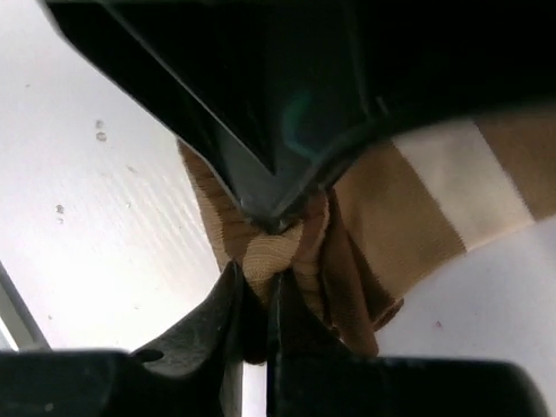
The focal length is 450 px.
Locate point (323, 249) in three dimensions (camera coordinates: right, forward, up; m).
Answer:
(0.015, 0.143, -0.013)

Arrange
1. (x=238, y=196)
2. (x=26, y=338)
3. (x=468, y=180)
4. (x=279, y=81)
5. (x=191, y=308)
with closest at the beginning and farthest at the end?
(x=279, y=81) < (x=238, y=196) < (x=468, y=180) < (x=191, y=308) < (x=26, y=338)

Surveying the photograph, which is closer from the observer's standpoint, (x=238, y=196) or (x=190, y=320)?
(x=190, y=320)

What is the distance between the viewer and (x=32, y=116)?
0.194 m

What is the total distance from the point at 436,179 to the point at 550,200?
34 millimetres

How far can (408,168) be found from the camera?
146mm

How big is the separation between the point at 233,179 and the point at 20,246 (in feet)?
0.476

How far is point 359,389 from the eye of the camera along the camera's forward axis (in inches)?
1.25

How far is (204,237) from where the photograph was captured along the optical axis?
175 mm

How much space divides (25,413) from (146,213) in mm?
156

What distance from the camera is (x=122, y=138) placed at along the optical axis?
182mm

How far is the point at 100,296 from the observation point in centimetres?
19.3

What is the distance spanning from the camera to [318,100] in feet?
0.236

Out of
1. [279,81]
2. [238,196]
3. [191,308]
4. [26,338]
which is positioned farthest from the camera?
[26,338]

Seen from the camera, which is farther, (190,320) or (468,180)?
(468,180)

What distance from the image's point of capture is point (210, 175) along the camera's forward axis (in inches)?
5.35

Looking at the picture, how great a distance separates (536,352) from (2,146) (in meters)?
0.230

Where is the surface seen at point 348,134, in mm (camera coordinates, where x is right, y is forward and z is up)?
(11, 68, 11)

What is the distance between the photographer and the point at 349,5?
0.049 metres

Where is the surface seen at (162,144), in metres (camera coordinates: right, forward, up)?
(-0.046, 0.177, 0.025)

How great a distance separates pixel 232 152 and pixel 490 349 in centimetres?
11.1

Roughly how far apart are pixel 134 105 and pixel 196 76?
0.365 feet

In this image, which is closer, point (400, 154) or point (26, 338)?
point (400, 154)
